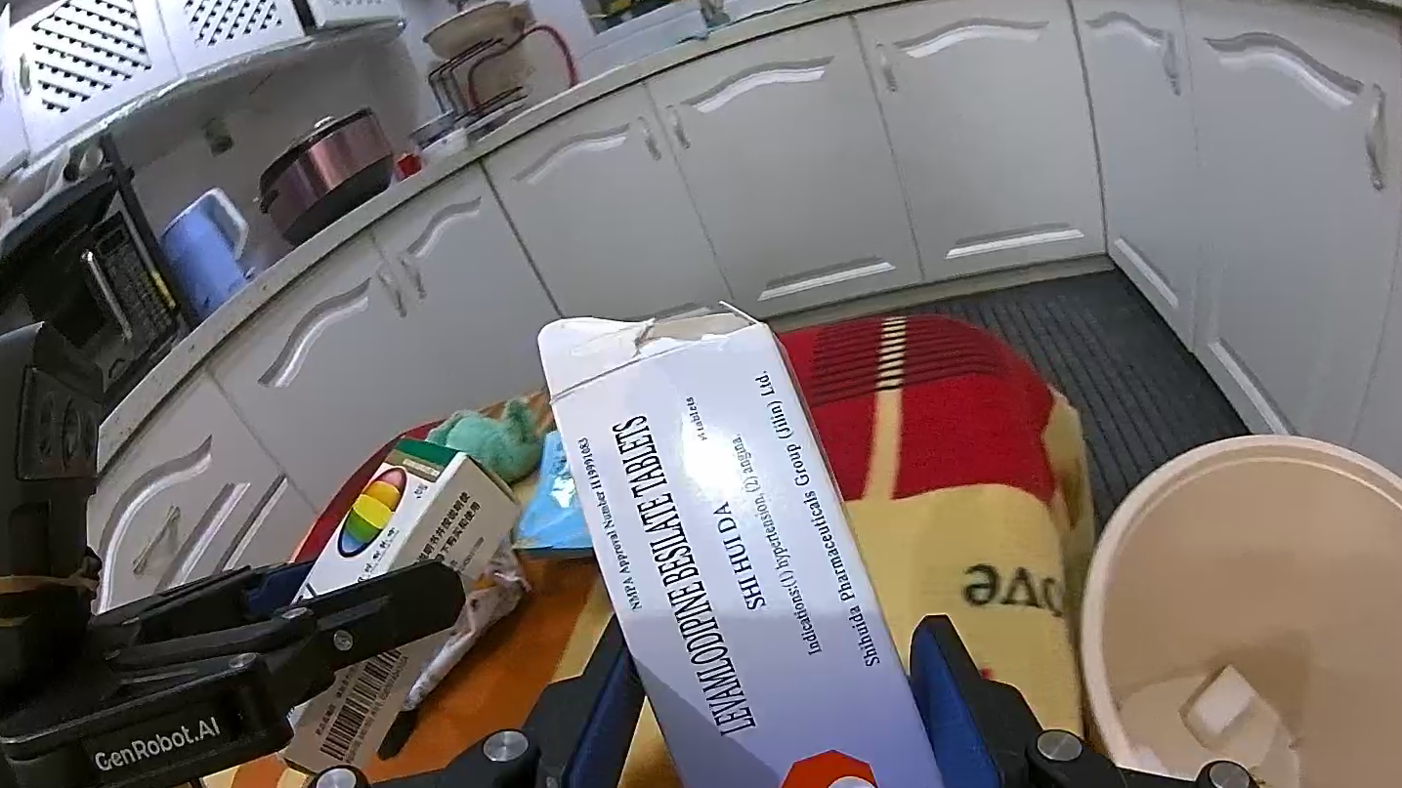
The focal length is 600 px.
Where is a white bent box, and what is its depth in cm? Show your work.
Location: (755, 632)
Edge pixels: (624, 633), (855, 547)
Size in pixels = sqrt((855 - 624)**2 + (633 - 547)**2) = 246 px
Real size ~ 4.4 cm
Distance = focal length * real size / size in pixels = 600 * 4.4 / 246 = 10.7 cm
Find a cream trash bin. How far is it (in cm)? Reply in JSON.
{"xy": [1228, 566], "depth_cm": 31.5}
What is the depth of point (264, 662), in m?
0.083
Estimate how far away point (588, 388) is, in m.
0.110
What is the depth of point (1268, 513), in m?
0.283
